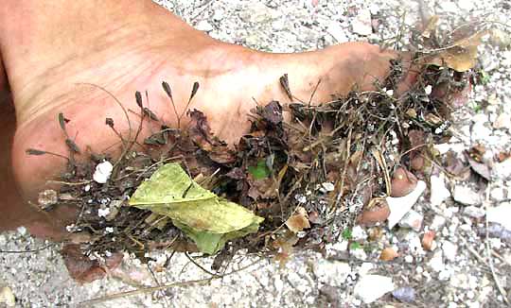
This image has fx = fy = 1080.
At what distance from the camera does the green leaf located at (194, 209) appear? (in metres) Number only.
0.498
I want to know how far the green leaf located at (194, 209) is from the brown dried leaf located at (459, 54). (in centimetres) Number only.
14.6
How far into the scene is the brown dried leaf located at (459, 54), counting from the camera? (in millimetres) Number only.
515
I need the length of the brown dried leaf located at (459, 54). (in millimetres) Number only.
31
